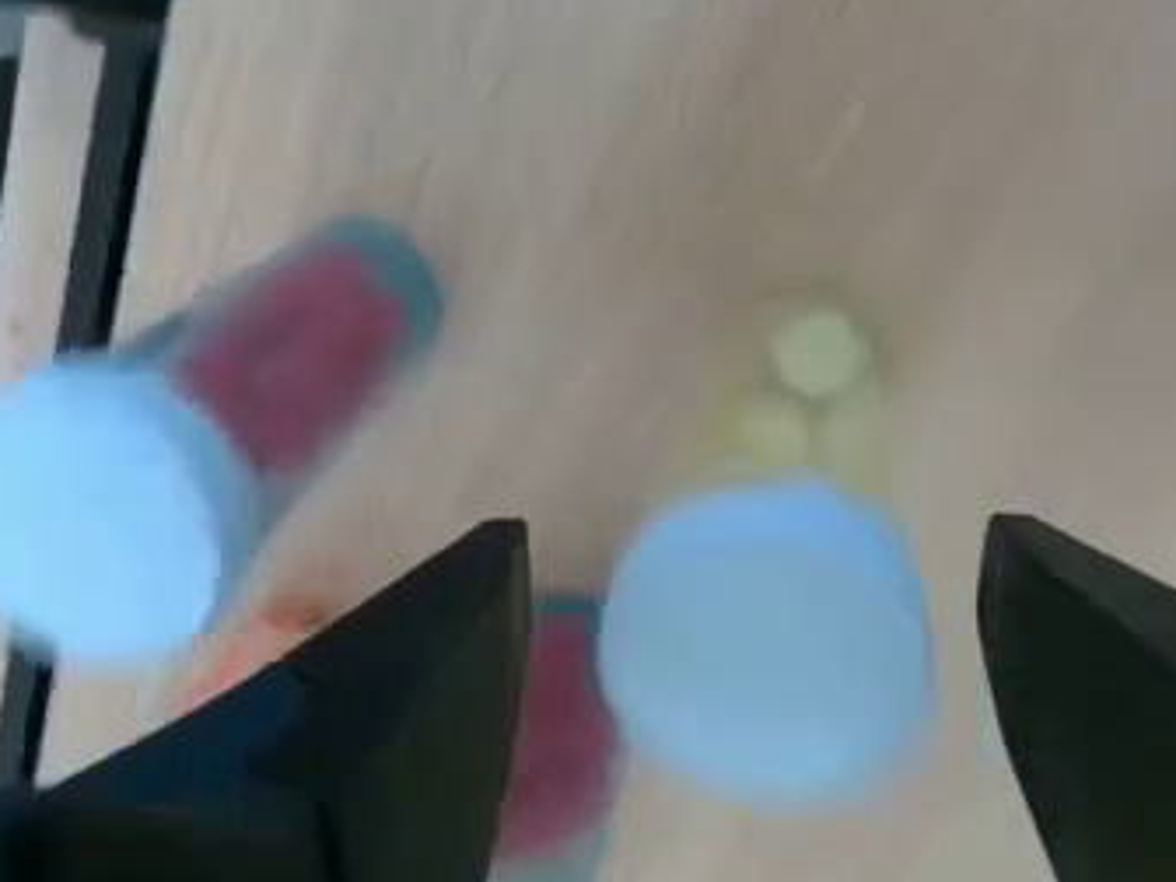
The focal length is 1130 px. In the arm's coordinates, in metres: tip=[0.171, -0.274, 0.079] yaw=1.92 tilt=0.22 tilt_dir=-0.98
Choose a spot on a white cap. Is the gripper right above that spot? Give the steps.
White cap: pixel (92, 495)
Where the gripper would land: (756, 564)
Offset right in the picture: about -0.052 m
Offset up in the picture: about 0.015 m
Picture right, in the arm's axes = (cos(yaw), sin(yaw)) = (cos(1.92), sin(1.92)) = (-0.342, 0.940)
Picture up, in the arm's axes = (-sin(yaw), cos(yaw)) = (-0.940, -0.342)
Move = offset right * picture right + offset up * picture up = -0.052 * (-0.342, 0.940) + 0.015 * (-0.940, -0.342) = (0.004, -0.054) m
Target = tip + move = (0.171, -0.274) + (0.004, -0.054) = (0.175, -0.328) m
Length of the move = sqrt(0.004^2 + (-0.054)^2) = 0.054 m
Lined up (within 0.02 m)? 0.054 >= 0.02, so no
